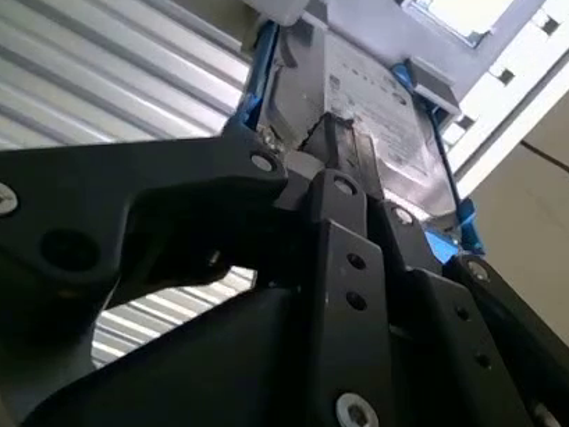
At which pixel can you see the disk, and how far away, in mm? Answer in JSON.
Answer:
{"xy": [370, 103], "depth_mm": 263}

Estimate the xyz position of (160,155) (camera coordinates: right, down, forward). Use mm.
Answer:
(-21, -10, 97)

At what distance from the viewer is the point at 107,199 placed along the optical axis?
0.082 m

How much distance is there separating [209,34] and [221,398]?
0.304 metres

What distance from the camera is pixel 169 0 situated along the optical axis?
1.073 ft

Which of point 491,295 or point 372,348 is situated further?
point 491,295

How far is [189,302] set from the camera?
488 mm

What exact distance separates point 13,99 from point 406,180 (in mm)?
280

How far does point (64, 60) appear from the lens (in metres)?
0.355

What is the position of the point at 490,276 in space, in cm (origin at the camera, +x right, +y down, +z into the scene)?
(4.3, 1.3, 11.5)

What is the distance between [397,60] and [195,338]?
295 millimetres

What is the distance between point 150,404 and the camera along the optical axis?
65 millimetres

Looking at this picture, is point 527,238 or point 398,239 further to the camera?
point 527,238

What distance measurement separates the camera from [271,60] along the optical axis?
0.777 feet

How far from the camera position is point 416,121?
0.936ft

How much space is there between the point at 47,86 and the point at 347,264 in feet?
1.095

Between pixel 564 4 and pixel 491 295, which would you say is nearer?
pixel 491 295

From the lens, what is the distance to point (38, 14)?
1.105 ft
